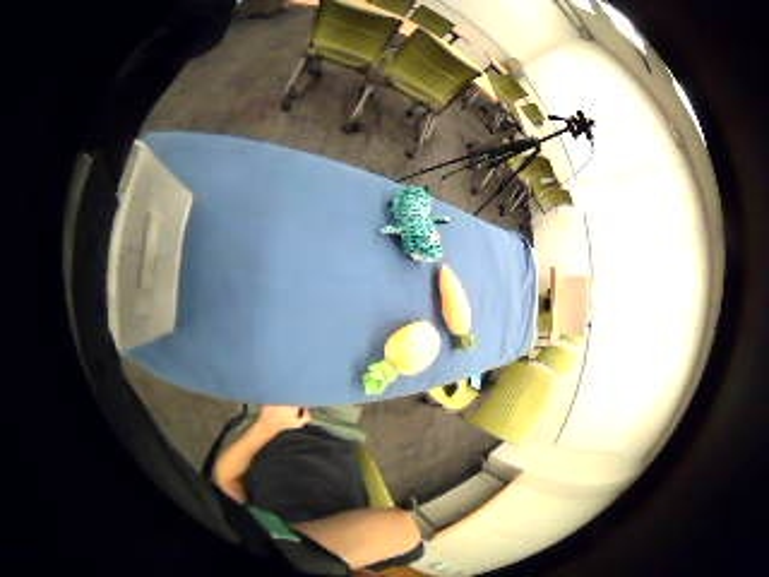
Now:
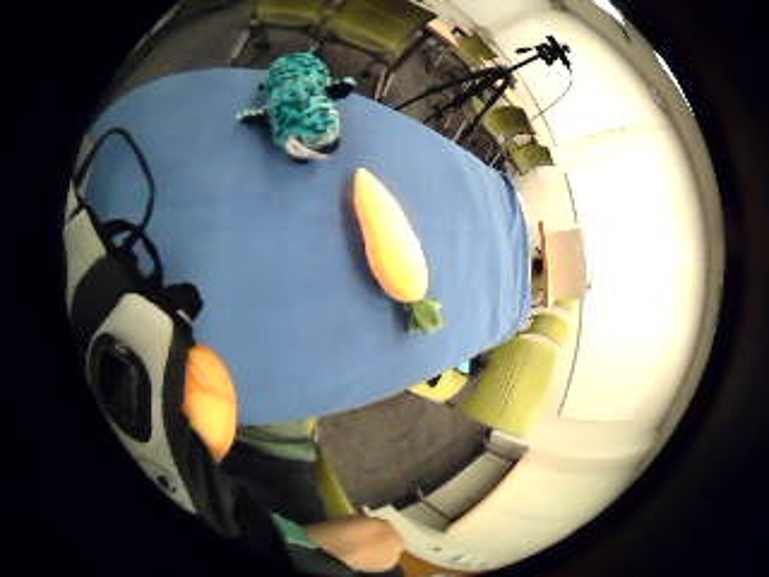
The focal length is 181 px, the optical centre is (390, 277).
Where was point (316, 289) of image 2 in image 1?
hidden
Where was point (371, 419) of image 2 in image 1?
[386, 424]
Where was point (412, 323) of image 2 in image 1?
[458, 345]
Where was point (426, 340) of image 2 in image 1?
[464, 355]
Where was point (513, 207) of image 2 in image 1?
[527, 265]
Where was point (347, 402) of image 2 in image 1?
[420, 387]
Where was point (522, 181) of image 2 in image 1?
[543, 220]
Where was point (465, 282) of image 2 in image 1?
[486, 323]
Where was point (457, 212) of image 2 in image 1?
[487, 279]
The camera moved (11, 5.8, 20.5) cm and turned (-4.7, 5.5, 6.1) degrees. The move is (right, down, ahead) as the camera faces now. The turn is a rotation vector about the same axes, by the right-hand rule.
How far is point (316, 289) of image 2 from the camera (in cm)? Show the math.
Same point in image 1: hidden, so can't triangulate
Depth by eye ≈ 17.9 cm
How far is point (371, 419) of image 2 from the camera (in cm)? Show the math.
Same point in image 1: (386, 424)
Lens distortion: too large to triangulate
Depth by eye ≈ 112.4 cm
